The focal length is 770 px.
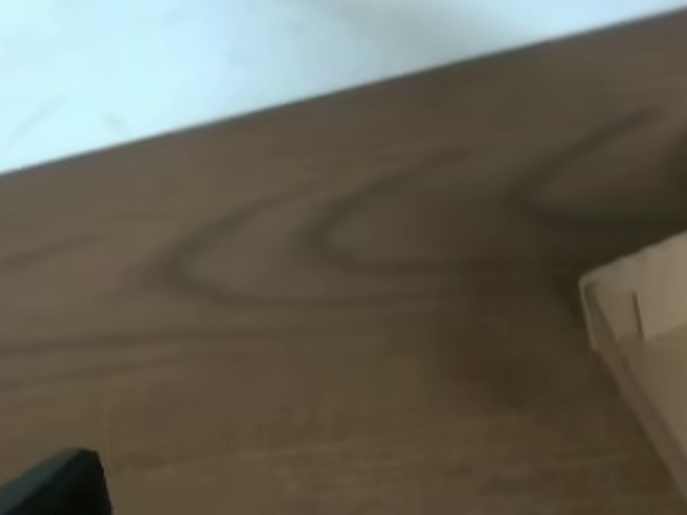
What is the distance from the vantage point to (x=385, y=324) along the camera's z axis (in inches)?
15.53

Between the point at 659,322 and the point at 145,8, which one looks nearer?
the point at 659,322

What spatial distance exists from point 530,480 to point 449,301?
3.79 inches

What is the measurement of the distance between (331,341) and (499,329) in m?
0.086

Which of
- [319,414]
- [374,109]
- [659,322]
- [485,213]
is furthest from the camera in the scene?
[374,109]

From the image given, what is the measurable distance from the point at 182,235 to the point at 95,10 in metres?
0.131

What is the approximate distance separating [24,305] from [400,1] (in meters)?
0.276

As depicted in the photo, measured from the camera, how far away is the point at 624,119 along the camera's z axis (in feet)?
1.352

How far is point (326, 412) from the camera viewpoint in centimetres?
38.2

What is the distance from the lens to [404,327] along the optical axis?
0.391 m

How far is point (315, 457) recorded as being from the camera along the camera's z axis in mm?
373

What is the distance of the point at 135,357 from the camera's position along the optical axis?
0.424 metres

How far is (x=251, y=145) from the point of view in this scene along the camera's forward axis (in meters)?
0.471

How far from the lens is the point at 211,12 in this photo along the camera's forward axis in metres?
0.414

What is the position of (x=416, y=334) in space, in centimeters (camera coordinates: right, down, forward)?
(3.8, 3.8, 38.7)

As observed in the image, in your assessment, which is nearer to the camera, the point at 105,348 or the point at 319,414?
the point at 319,414

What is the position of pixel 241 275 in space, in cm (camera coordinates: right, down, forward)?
(-5.5, 0.9, 43.1)

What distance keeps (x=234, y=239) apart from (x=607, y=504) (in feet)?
0.788

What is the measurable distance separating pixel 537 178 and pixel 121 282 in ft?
0.791

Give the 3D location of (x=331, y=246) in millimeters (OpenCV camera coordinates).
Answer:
(-6, -6, 424)

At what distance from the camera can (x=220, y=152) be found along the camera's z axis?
476mm

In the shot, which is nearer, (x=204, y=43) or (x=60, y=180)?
(x=204, y=43)

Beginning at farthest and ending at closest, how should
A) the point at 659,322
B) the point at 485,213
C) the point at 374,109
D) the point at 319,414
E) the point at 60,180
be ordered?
the point at 60,180 > the point at 374,109 > the point at 485,213 > the point at 319,414 > the point at 659,322
